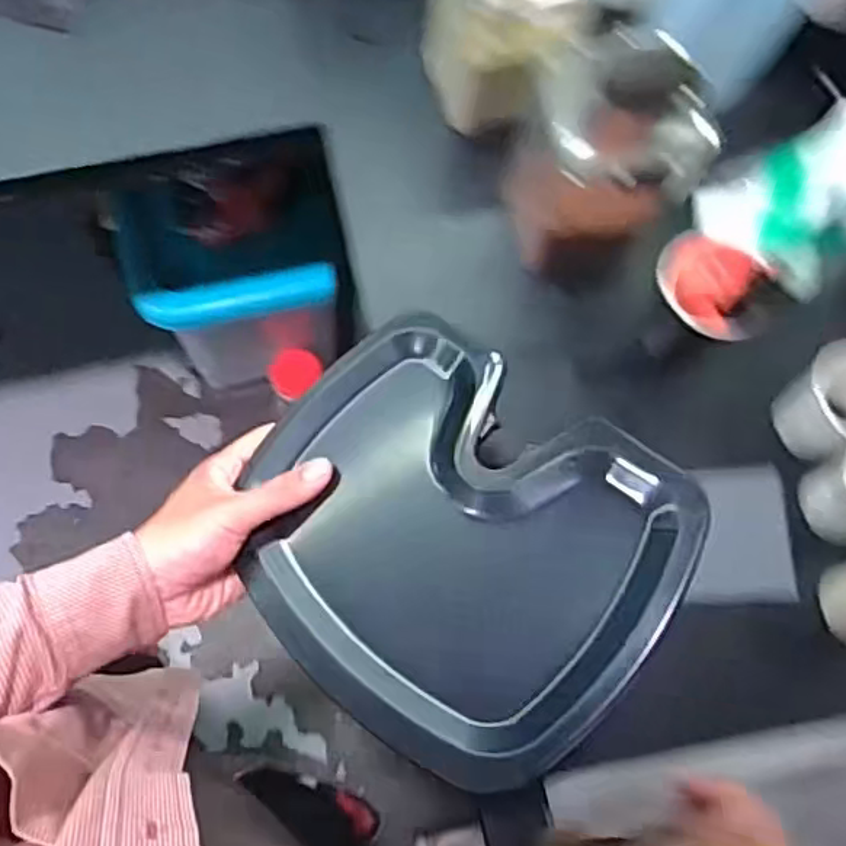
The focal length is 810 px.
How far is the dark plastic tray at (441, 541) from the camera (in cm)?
43.7
